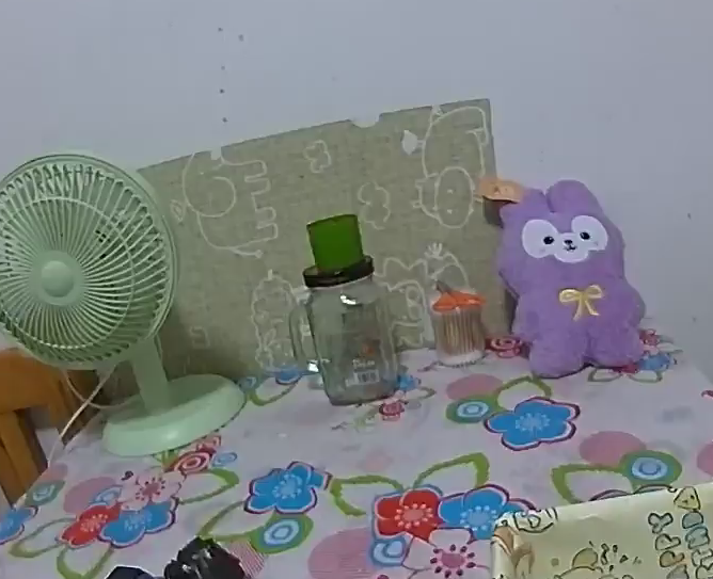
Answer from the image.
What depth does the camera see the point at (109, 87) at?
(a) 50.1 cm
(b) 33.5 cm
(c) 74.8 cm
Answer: (c)
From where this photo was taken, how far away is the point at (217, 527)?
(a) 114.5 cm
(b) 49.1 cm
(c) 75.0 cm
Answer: (b)
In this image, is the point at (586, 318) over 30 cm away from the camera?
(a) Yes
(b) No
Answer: (a)
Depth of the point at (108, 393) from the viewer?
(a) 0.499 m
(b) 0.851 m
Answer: (b)
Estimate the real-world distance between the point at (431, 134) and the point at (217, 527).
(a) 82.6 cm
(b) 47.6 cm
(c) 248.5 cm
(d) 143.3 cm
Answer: (b)
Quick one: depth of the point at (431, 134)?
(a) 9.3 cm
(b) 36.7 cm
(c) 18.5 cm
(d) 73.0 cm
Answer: (d)
